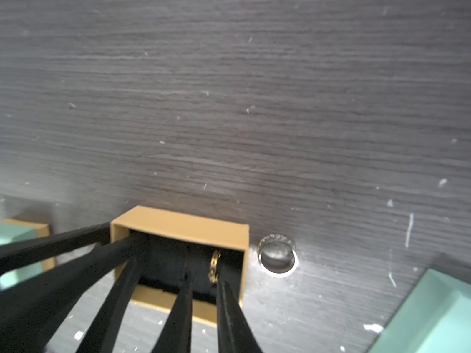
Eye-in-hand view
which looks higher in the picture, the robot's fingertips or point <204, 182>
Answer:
point <204, 182>
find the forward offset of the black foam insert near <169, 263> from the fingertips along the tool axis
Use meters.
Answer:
0.026 m
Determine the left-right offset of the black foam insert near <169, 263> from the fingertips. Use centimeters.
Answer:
left by 2.7 cm
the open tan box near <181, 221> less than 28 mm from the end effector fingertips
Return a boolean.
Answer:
false
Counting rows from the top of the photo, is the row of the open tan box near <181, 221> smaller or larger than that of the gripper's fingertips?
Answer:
smaller
